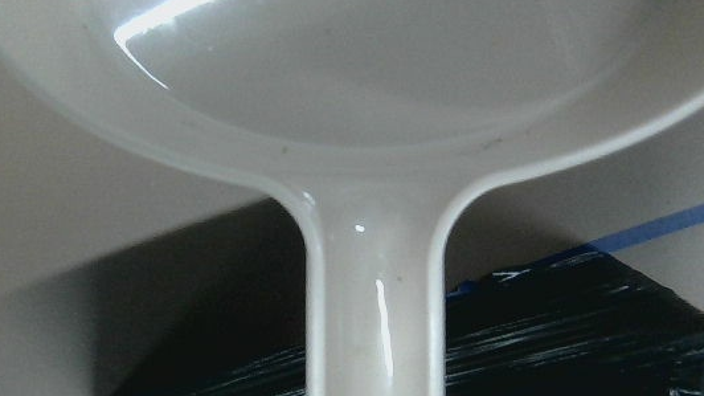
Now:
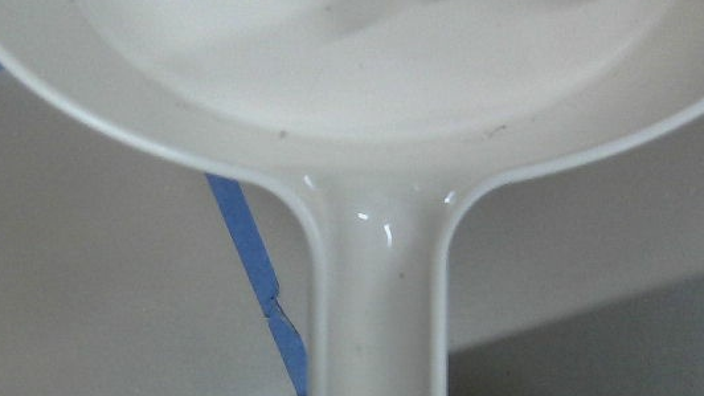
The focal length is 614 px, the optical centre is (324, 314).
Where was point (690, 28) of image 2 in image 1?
out of view
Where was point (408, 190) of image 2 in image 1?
moved
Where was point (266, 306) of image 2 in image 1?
hidden
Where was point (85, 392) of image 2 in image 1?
[107, 189]
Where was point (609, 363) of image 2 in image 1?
hidden
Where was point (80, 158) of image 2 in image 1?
out of view
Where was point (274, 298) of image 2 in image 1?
hidden
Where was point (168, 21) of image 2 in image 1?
out of view
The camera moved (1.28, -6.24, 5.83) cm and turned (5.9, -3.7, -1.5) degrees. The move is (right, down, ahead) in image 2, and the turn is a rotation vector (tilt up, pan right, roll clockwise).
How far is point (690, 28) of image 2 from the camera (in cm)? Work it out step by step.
Match in image 1: out of view, so can't triangulate
Estimated depth ≈ 16.8 cm
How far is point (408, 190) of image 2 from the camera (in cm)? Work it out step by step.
Match in image 1: it moved, so can't triangulate
Estimated depth ≈ 15.3 cm
